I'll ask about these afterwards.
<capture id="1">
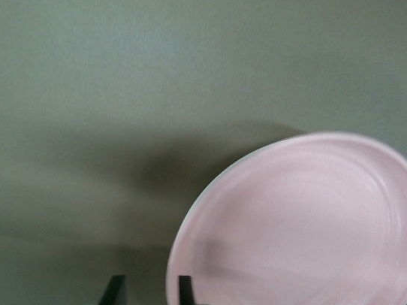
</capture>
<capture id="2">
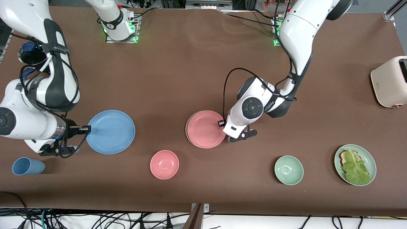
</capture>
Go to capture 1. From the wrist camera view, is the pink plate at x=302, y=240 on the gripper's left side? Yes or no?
No
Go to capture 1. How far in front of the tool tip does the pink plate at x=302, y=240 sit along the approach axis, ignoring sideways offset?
Along the tool axis, the pink plate at x=302, y=240 sits beyond the tool tip by 6.2 centimeters.
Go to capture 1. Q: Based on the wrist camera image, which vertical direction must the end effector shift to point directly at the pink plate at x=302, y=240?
Pointing the TCP at the pink plate at x=302, y=240 means moving it in the image up.
